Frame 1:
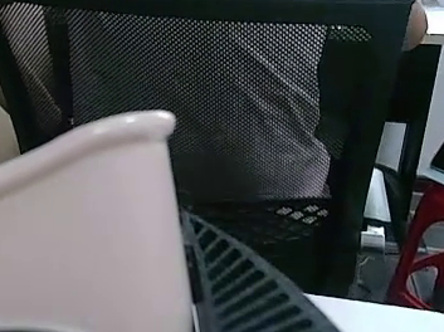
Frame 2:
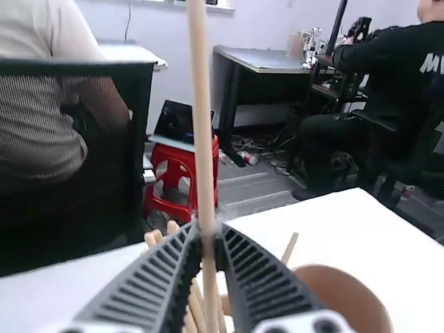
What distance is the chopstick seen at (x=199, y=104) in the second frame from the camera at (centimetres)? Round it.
11
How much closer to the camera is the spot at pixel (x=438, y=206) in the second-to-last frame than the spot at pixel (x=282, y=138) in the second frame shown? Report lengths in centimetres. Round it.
110
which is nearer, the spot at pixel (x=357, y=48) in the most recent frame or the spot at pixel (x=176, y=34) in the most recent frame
spot at pixel (x=357, y=48) in the most recent frame
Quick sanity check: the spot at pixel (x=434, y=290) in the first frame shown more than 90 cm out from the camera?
yes
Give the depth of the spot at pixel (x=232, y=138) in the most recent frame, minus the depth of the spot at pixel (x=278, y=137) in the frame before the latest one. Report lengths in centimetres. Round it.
183
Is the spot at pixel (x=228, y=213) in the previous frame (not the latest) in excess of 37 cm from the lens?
yes
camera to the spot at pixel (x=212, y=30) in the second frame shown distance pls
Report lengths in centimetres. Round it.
212
